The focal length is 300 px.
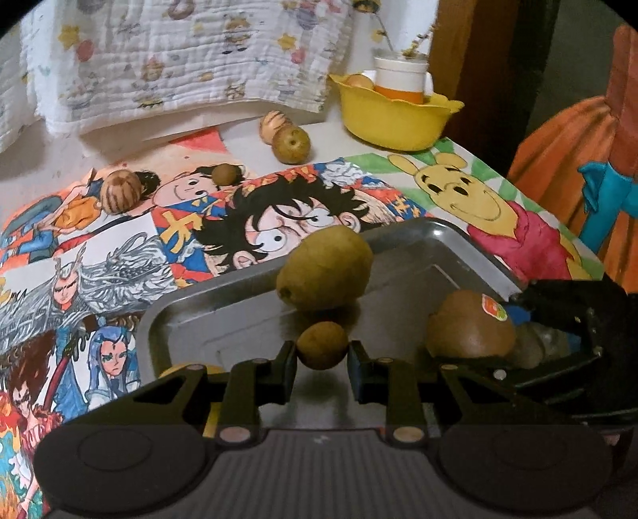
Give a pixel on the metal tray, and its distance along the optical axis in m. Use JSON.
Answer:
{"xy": [239, 304], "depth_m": 0.214}

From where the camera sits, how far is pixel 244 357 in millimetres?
186

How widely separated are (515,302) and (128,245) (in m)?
0.34

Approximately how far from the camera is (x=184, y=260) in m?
0.24

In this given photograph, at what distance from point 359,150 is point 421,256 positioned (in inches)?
9.59

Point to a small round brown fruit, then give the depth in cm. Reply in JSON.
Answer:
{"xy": [322, 345], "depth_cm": 13.8}

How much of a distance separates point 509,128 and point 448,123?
0.22m

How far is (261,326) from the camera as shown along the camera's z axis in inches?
8.03

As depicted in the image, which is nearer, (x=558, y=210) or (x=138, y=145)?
(x=138, y=145)

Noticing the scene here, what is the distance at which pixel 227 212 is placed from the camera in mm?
290

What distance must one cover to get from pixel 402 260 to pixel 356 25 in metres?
0.44

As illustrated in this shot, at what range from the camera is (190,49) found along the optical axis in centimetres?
26.6

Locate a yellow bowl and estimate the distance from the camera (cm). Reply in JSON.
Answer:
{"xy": [399, 116], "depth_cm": 36.4}

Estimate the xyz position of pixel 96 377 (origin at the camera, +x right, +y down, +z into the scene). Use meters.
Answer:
(-0.156, 0.070, 0.151)

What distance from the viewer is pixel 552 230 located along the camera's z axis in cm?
34.6

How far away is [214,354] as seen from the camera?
0.18 meters

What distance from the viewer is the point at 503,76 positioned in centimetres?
46.7

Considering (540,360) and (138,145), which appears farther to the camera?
(138,145)

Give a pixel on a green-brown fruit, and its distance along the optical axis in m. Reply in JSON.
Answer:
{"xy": [291, 144], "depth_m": 0.339}

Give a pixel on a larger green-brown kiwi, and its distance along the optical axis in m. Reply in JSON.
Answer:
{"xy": [325, 268], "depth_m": 0.184}

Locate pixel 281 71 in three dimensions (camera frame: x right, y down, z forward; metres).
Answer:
(-0.060, -0.304, 0.359)

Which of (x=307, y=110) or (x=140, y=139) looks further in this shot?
(x=307, y=110)

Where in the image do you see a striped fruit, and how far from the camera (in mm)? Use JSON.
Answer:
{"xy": [120, 191], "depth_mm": 256}
